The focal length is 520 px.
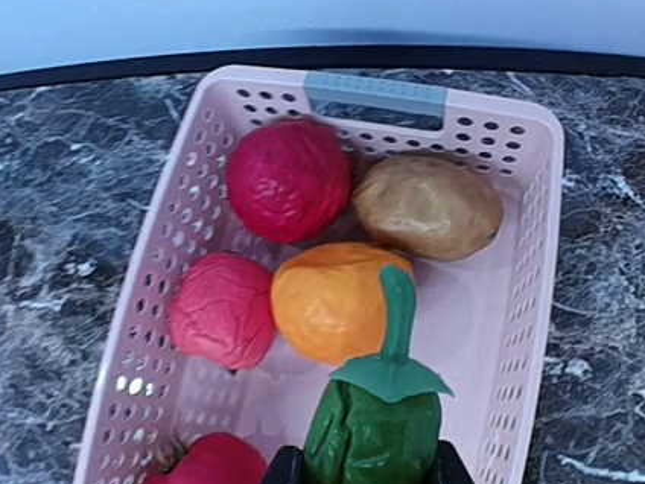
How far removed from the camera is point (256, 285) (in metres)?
0.281

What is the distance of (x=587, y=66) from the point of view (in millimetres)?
355

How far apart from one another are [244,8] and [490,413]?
33.6 centimetres

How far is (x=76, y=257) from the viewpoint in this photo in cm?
37.0

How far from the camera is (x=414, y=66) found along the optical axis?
1.261ft

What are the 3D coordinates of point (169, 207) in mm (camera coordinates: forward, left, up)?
(285, 86, 18)

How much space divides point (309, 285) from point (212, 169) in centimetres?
11.2

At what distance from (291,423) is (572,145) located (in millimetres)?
263

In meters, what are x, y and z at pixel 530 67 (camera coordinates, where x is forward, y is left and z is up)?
(0.365, -0.160, 0.134)

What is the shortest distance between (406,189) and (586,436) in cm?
18.6

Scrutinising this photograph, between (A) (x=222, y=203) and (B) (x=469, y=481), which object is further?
(A) (x=222, y=203)

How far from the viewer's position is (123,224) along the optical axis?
37.1cm

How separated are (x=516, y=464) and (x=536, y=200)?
0.143m

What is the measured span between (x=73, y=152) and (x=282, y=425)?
0.913 feet

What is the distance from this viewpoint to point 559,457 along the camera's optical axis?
0.272 m

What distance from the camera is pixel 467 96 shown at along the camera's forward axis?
26.3 cm

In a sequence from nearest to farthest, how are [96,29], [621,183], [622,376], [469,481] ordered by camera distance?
[469,481] < [622,376] < [621,183] < [96,29]

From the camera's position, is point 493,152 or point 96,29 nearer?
point 493,152

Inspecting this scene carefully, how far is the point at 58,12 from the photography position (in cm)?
38.6

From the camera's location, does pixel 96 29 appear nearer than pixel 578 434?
No

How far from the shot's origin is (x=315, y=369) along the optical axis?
313mm

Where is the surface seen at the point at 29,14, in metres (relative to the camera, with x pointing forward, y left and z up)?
(0.388, 0.268, 0.197)

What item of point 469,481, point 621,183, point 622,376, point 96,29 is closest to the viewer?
point 469,481
